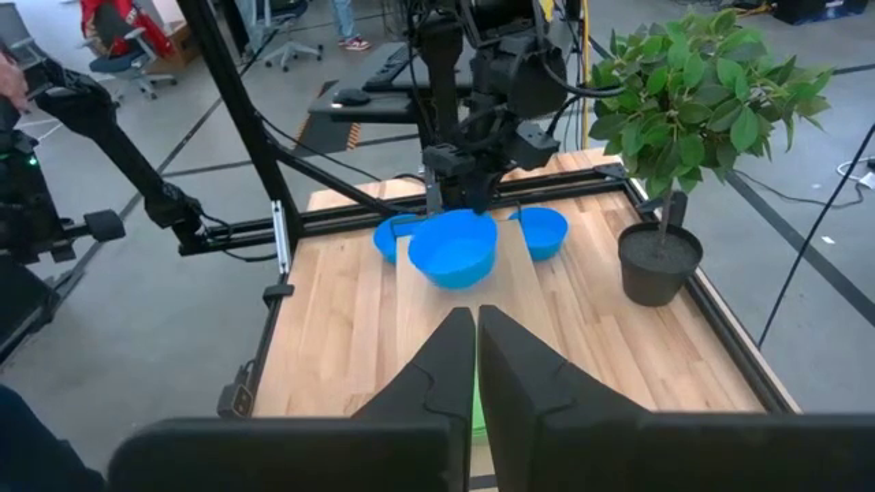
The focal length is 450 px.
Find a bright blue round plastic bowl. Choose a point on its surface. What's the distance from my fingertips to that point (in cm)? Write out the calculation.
Where the fingertips would meet: at (476, 325), depth: about 10.9 cm
Bright blue round plastic bowl: at (451, 252), depth: about 63.0 cm
Forward = object depth - fingertip depth = 63.0 - 10.9 = 52.1 cm
Right of the fingertips: about 1.5 cm
Down from the fingertips: about -1.5 cm
Total distance = sqrt(forward^2 + right^2 + down^2) = sqrt(52.1^2 + 1.5^2 + (-1.5)^2) = 52.1 cm
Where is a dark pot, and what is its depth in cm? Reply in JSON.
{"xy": [654, 278], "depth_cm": 66.3}
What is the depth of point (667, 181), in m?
0.499
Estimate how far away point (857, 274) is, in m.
1.713
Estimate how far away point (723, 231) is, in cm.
196.3
